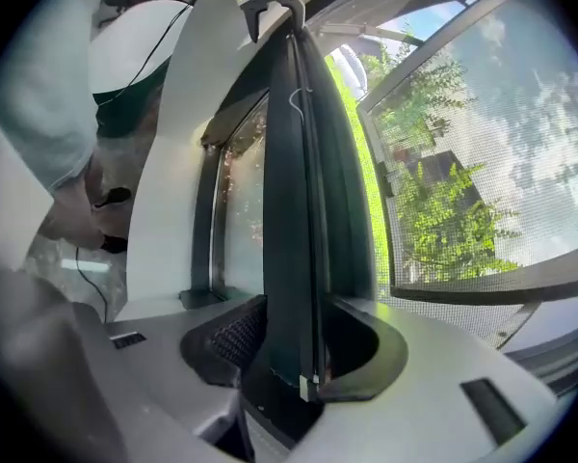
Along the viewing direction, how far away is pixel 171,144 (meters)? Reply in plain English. Seen from the camera, pixel 171,144 lies at a depth of 0.567 m.
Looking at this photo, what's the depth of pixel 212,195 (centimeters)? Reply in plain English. Looking through the camera, pixel 212,195 is about 66.8 cm away.
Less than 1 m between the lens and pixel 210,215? yes
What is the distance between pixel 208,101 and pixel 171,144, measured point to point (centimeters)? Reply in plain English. The actual distance between pixel 208,101 and pixel 171,144 is close to 33.3 cm.
